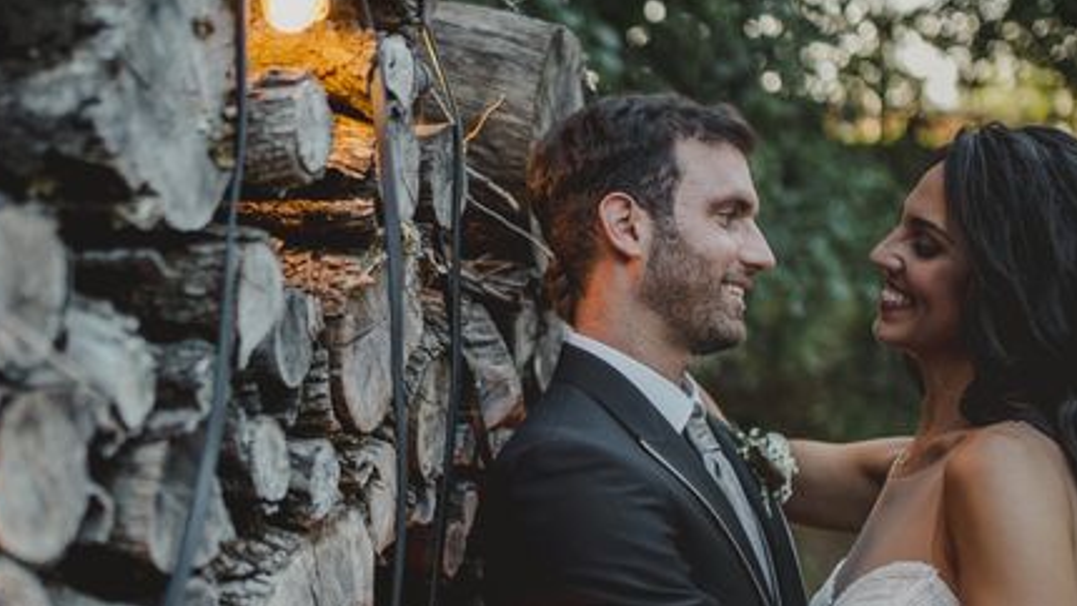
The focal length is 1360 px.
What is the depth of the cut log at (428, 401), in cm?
280.5
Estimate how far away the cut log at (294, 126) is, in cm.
209.8
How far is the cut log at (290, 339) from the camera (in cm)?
213.1
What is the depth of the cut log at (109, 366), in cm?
166.8
